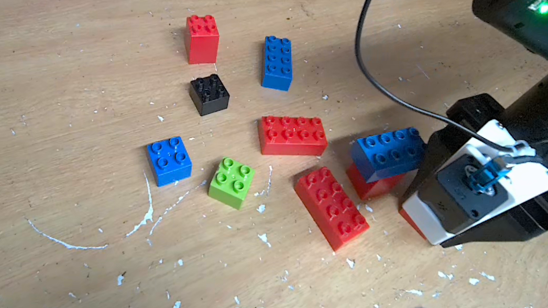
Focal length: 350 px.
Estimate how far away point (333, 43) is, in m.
0.47
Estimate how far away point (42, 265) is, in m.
0.26
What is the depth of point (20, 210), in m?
0.28
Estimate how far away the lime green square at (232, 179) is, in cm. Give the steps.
Physical size ≈ 3.5 cm
Endpoints: (222, 202), (240, 164)
Apparent size = √((240 - 222)² + (202 - 164)²) = 42 px
Depth = focal length · physical size / apparent size = 350 · 3.5 / 42 = 29.2 cm
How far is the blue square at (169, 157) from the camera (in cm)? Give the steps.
Physical size ≈ 3.5 cm
Endpoints: (164, 140), (176, 180)
Apparent size = √((176 - 164)² + (180 - 140)²) = 42 px
Depth = focal length · physical size / apparent size = 350 · 3.5 / 42 = 29.2 cm
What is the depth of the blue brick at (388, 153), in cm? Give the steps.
Physical size ≈ 3.5 cm
Endpoints: (383, 133), (394, 175)
Apparent size = √((394 - 383)² + (175 - 133)²) = 43 px
Depth = focal length · physical size / apparent size = 350 · 3.5 / 43 = 28.5 cm
